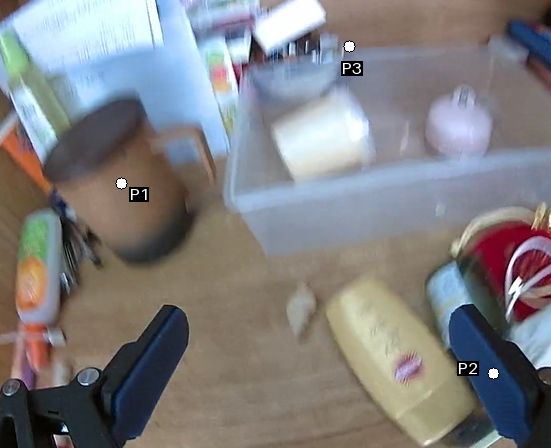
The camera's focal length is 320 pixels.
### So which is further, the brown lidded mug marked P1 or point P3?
Point P3.

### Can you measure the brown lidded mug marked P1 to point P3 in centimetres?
30.1 cm.

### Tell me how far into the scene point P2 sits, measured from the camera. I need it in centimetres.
6.5 cm.

